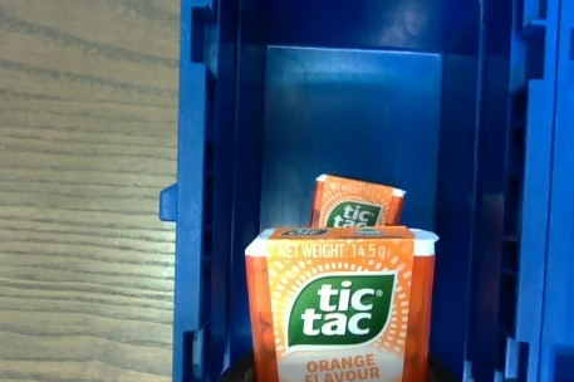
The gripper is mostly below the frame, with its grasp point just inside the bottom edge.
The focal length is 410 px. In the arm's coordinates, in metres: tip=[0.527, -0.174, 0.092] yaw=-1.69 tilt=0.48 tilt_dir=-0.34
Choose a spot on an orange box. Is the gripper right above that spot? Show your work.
Orange box: at (342, 333)
Where the gripper would land: (334, 378)
Offset right in the picture: about 0.001 m
Offset up in the picture: about 0.015 m
Picture right, in the arm's axes = (cos(yaw), sin(yaw)) = (cos(-1.69), sin(-1.69)) = (-0.119, -0.993)
Picture up, in the arm's axes = (-sin(yaw), cos(yaw)) = (0.993, -0.119)
Move = offset right * picture right + offset up * picture up = 0.001 * (-0.119, -0.993) + 0.015 * (0.993, -0.119) = (0.015, -0.003) m
New position = tip + move = (0.527, -0.174) + (0.015, -0.003) = (0.542, -0.177) m
Length of the move = sqrt(0.015^2 + (-0.003)^2) = 0.015 m
Lined up (within 0.02 m)? 0.015 < 0.02, so yes
